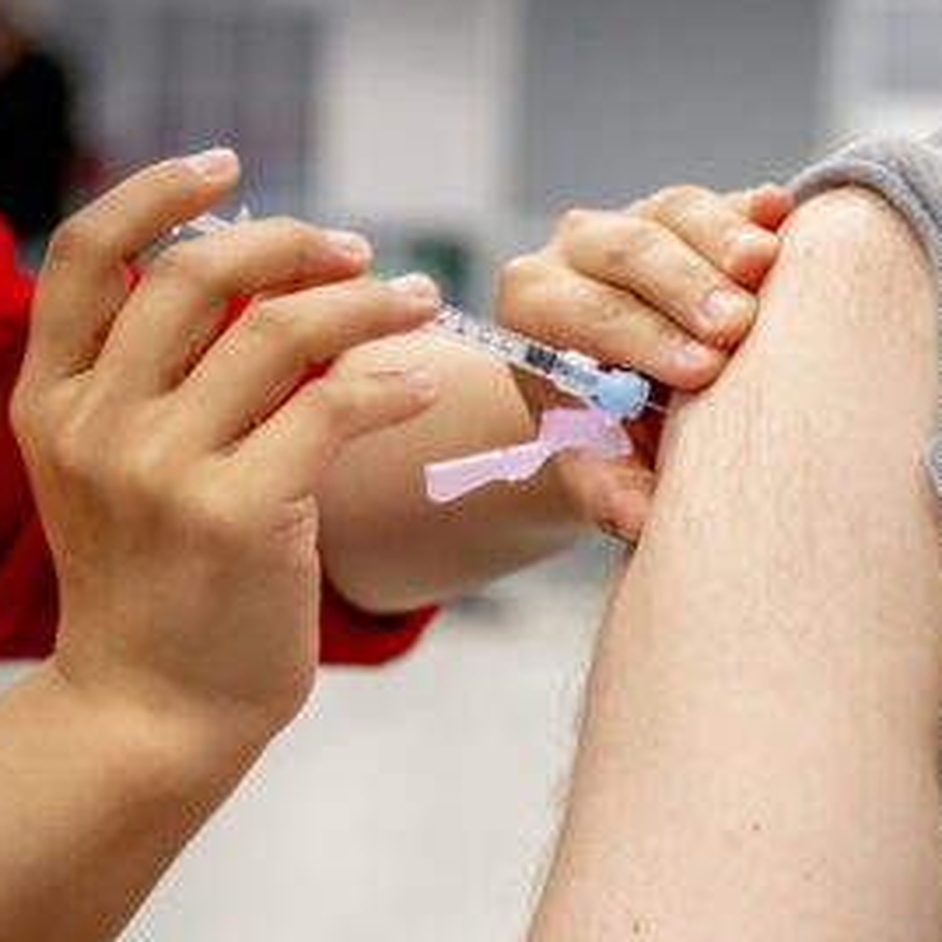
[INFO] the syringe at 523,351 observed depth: 75.8 centimeters
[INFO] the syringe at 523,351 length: 12.0 centimeters
